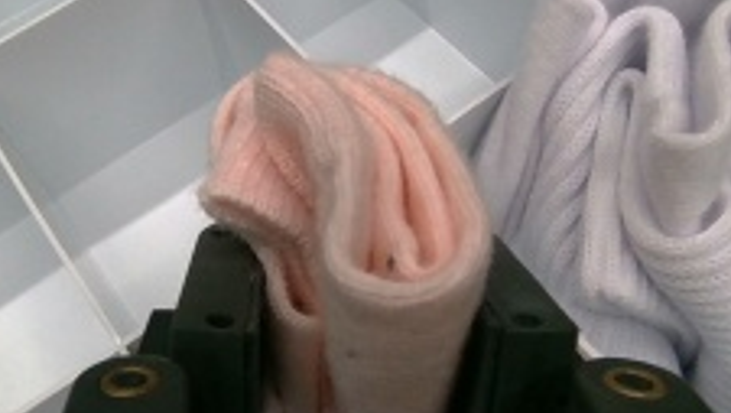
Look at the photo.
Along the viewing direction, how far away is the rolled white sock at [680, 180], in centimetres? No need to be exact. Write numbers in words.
Eleven centimetres.
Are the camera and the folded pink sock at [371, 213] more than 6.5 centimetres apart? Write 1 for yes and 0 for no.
1
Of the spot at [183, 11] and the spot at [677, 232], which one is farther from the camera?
The spot at [183, 11].
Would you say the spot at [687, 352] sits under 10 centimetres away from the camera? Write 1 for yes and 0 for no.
0
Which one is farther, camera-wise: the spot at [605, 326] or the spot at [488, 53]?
The spot at [488, 53].
